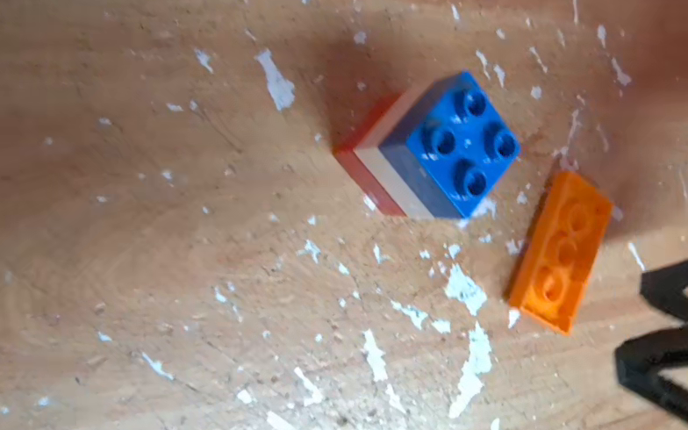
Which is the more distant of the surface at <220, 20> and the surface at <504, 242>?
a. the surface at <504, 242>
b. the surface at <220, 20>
a. the surface at <504, 242>

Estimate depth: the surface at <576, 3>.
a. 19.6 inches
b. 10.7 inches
b. 10.7 inches

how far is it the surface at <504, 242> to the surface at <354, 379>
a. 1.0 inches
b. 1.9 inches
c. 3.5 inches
c. 3.5 inches

